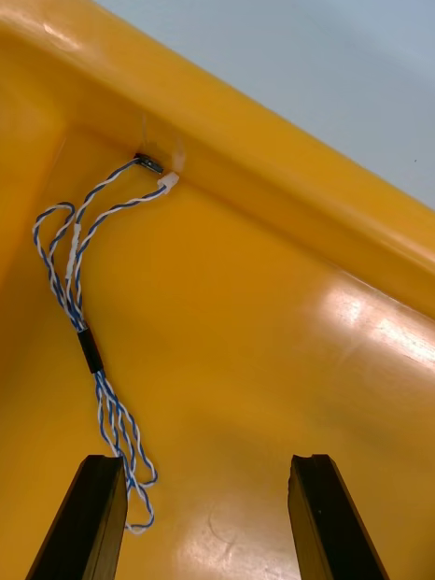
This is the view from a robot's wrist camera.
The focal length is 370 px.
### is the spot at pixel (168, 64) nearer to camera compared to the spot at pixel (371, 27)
yes

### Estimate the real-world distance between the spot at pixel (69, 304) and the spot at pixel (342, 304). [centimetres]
12.3 centimetres

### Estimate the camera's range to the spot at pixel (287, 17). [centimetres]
15.1 centimetres

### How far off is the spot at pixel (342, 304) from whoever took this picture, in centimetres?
17.3 centimetres

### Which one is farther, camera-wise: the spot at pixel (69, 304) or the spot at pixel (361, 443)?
the spot at pixel (361, 443)

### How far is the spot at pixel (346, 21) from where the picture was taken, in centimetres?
15.4 centimetres

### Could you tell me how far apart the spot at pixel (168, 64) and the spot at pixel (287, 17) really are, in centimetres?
9.5 centimetres

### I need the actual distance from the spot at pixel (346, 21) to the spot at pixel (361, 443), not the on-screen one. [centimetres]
19.4 centimetres

